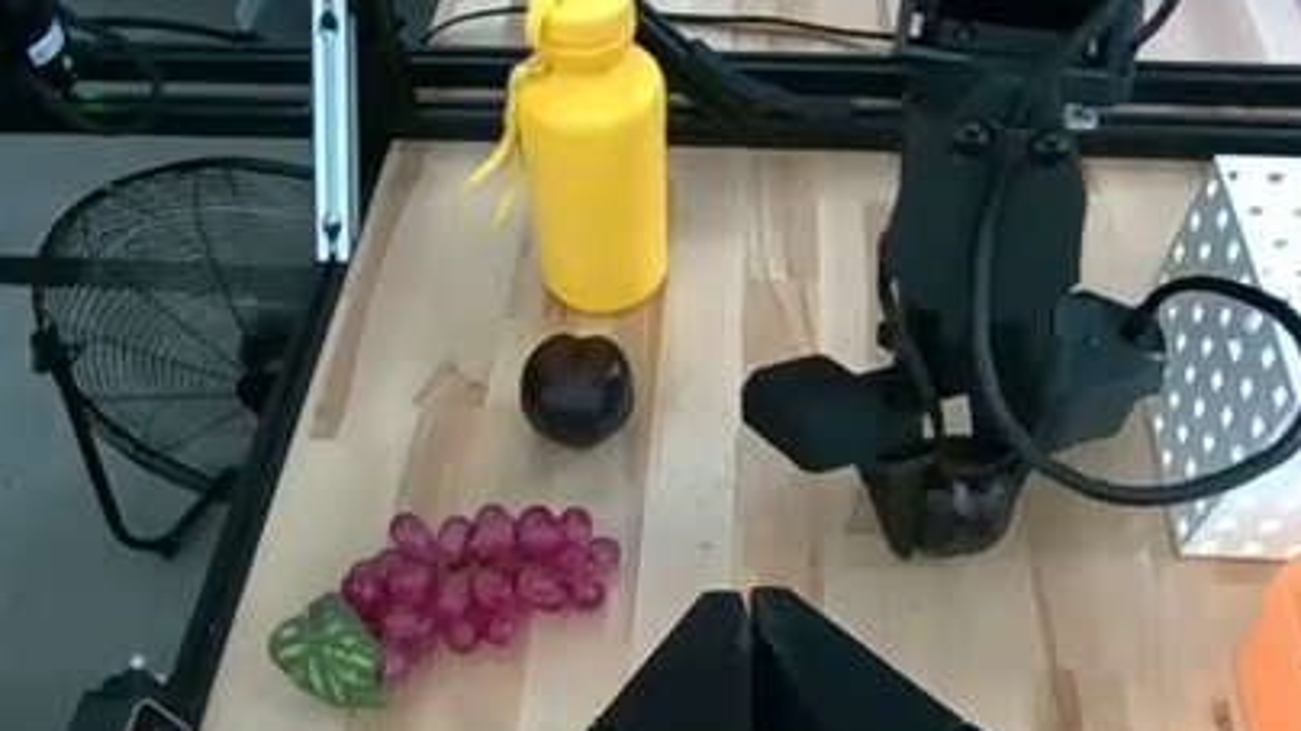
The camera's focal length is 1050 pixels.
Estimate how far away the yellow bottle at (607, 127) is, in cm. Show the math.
Actual size ≈ 7.4 cm
Endpoints: (510, 127), (664, 127)
Size in pixels = 664 − 510 = 154 px
Depth = focal length × actual size ÷ size in pixels = 1050 × 7.4 ÷ 154 = 50.5 cm
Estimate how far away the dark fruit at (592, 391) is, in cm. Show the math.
Actual size ≈ 5.3 cm
Endpoints: (523, 391), (632, 391)
Size in pixels = 632 − 523 = 109 px
Depth = focal length × actual size ÷ size in pixels = 1050 × 5.3 ÷ 109 = 51.1 cm
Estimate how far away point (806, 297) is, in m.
0.596
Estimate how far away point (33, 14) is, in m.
0.653
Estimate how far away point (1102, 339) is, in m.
0.388
